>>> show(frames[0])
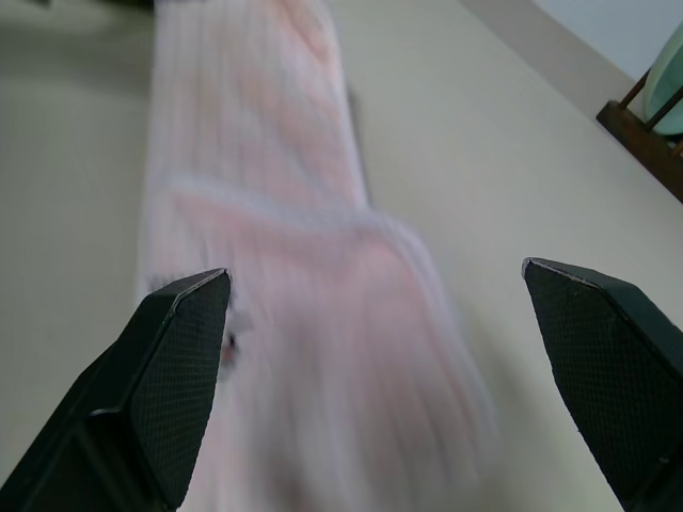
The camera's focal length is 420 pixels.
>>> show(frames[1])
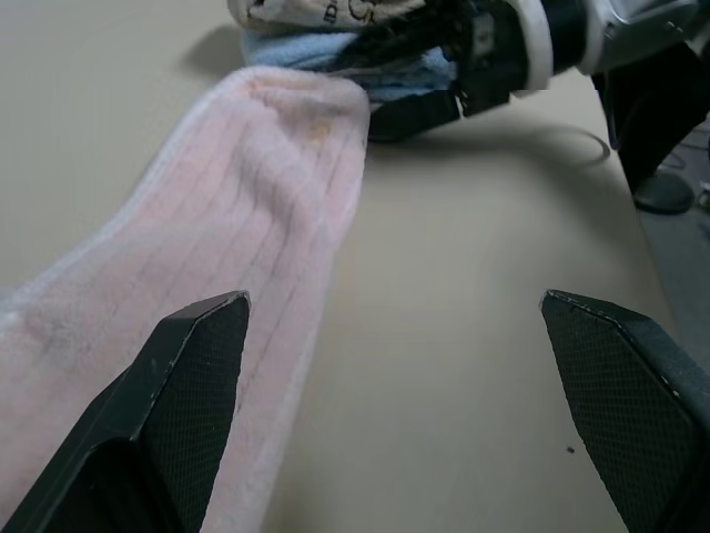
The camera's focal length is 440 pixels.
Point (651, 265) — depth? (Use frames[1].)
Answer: Point (651, 265) lies at roughly 22.9cm from the camera.
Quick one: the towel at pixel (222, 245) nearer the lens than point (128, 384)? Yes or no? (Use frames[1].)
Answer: no
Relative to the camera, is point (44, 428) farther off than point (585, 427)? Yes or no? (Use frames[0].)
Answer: no
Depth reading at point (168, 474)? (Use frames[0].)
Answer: Point (168, 474) has a depth from the camera of 6.6cm.
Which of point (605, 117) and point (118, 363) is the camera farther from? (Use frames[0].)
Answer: Seen from the camera, of point (605, 117) and point (118, 363) the further one is point (605, 117).
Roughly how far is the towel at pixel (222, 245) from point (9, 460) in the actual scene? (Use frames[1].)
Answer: Point (9, 460) lies at a distance from the towel at pixel (222, 245) of about 10.2cm.
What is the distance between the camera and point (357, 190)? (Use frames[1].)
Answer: Along the camera's viewing axis, point (357, 190) is 23.3cm out.
